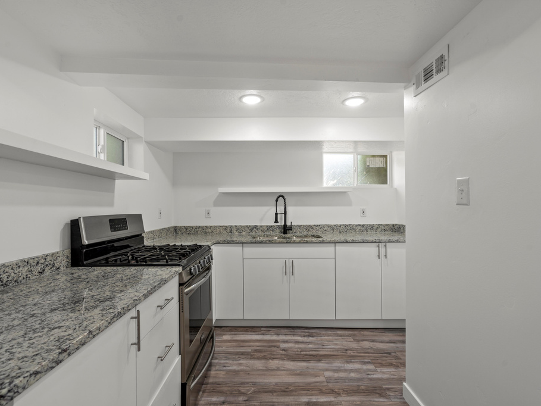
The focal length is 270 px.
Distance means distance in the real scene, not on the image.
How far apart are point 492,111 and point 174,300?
1725 millimetres

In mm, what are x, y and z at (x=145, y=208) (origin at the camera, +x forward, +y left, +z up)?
(2638, 1216, -55)

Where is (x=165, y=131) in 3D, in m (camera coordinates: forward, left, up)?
(2.74, 1.06, 0.72)

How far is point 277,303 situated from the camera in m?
2.80

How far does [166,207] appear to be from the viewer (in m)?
3.19

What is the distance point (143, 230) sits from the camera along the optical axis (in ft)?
7.75

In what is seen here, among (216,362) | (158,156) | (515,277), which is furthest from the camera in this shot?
(158,156)

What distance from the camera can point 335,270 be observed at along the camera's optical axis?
9.16ft

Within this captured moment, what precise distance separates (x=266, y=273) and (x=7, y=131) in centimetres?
230

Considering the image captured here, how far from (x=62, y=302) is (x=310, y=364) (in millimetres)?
1792

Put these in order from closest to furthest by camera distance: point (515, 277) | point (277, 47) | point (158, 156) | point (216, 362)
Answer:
point (515, 277) < point (277, 47) < point (216, 362) < point (158, 156)

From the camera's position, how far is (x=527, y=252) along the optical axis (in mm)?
990

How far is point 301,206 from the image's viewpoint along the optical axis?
134 inches

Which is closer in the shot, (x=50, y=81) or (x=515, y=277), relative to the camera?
(x=515, y=277)

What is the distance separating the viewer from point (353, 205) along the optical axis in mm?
3422

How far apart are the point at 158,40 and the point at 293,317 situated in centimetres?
257

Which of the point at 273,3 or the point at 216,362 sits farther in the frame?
the point at 216,362

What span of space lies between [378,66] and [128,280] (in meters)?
1.90

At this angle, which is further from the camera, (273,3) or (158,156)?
(158,156)

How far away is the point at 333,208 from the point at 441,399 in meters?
2.19

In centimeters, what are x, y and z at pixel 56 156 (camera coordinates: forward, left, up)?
(111, 88, 19)

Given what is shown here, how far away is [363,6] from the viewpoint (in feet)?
4.07

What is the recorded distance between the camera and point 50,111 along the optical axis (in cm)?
146
